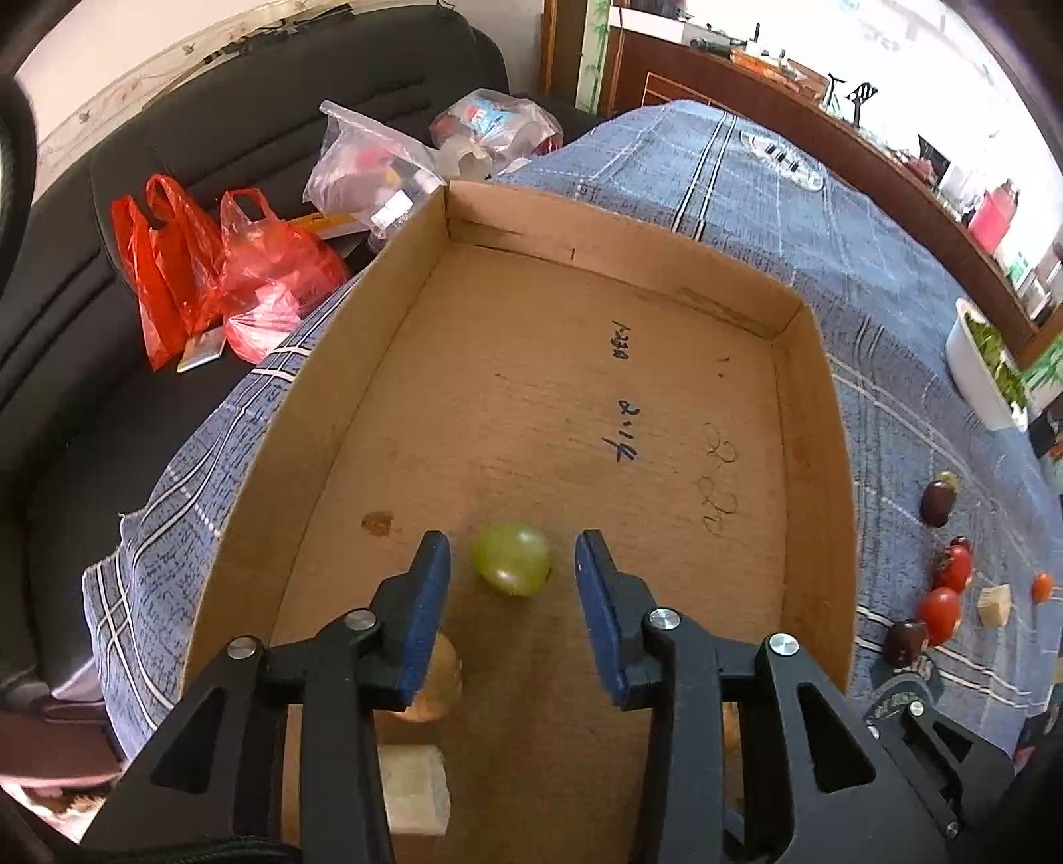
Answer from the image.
[INFO] distance camera to the cardboard box: 15 centimeters.
[INFO] distance camera to the green grape: 12 centimeters.
